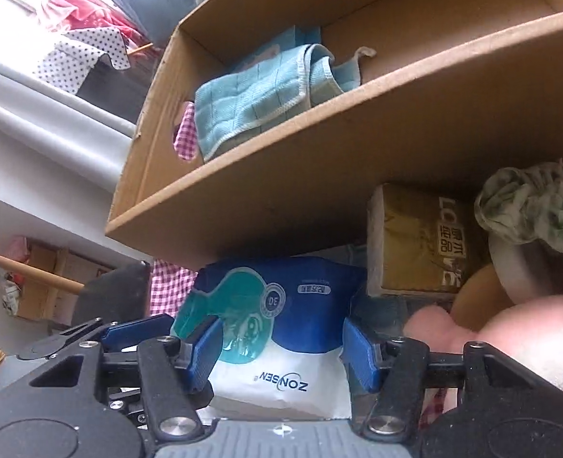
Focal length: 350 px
If I'm looking through this camera, how far away is the point at (218, 186)? I need it in centimeters.
=> 18.0 cm.
Could you estimate how far the point at (173, 81) is from the camera? I need it in centimeters.
=> 34.4 cm.
The point at (160, 73) and the point at (401, 174): which one is nearer to the camera?
=> The point at (401, 174).
From this vantage point, how far off is the point at (104, 206)? I need it in centimeters.
=> 116.2 cm.
